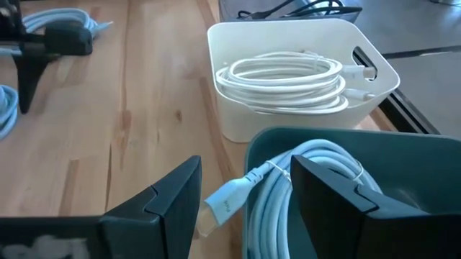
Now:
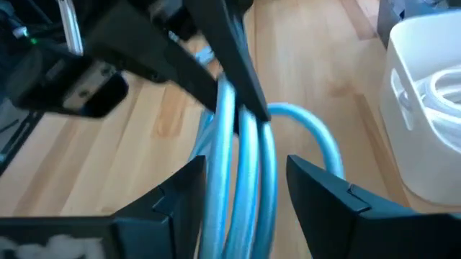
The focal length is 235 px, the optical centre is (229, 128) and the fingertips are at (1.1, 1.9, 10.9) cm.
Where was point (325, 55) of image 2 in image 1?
[182, 50]
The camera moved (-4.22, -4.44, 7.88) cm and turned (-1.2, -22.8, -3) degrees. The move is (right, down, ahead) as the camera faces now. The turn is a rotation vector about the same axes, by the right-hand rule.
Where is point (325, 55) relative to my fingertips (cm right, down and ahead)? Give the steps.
Match in image 1: (182, 50)
Lens distortion: small
Corrected for the turn = (182, 50) rotated by (1.2, 22.8, 3) degrees = (281, 44)
Disparity in x = 281 - 325 = -44 px
Pixels from centre = 281 - 229 = 52 px
Depth = (focal length * move right - pixels from centre * move ahead) / disparity = (235 * (-4.22) - 52 * 7.88) / (-44) = (-991.7 - 409.76) / (-44) = -1401.46 / (-44) = 31.9 cm
Right of the camera ≈ 13.2 cm
Down from the camera ≈ -9.9 cm
Offset = (right, down, depth) - fingertips = (13.2, -9.9, 31.9) - (1.1, 1.9, 10.9) = (12.1, -11.8, 21.0) cm
Between the fingers? no
